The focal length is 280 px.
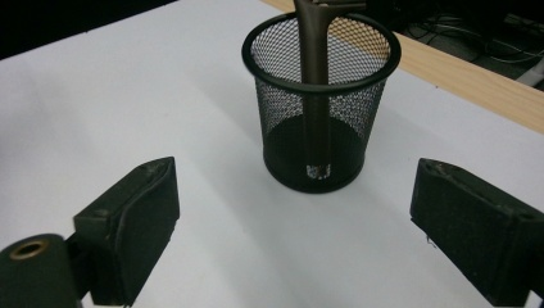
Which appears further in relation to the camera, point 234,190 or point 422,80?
point 422,80

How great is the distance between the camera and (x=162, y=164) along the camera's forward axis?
8.3 cm

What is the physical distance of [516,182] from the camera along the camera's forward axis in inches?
7.96

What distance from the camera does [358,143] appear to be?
7.43 inches

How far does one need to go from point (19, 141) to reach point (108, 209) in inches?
11.67

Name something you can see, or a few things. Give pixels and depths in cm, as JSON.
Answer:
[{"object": "cup", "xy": [321, 96], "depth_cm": 13.6}]

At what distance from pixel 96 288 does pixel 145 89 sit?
287 millimetres

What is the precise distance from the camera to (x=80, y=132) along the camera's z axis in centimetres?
27.2

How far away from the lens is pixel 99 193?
225mm

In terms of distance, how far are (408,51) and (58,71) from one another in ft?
1.44

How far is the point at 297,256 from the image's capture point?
7.13 inches

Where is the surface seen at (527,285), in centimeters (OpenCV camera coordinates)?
(5.7, 3.0, 6.2)

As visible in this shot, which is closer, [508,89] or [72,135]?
[72,135]

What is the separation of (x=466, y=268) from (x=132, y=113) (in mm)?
296

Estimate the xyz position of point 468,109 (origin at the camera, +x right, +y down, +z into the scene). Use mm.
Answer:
(181, -40, 254)

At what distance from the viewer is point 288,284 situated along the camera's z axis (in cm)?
17.1

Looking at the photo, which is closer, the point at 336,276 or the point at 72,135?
the point at 336,276

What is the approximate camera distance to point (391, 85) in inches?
11.22
